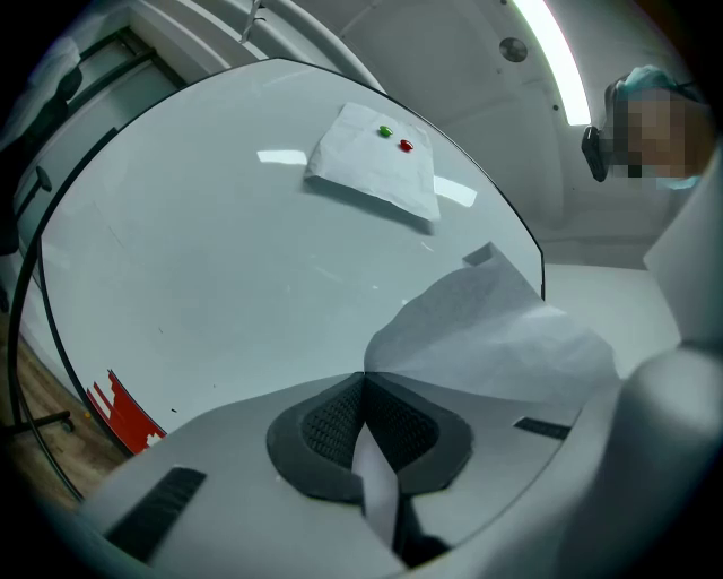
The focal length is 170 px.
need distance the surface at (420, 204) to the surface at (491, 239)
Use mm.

They're about 201 millimeters apart.

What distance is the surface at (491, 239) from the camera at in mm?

Maybe 306 millimeters.

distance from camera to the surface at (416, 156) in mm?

276 millimeters or so.

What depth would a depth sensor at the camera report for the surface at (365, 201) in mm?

Depth: 212 millimeters.

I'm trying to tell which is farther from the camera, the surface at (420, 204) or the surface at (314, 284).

The surface at (420, 204).

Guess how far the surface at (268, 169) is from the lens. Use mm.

176 millimeters, roughly.

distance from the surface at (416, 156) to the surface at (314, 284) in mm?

About 316 millimeters.

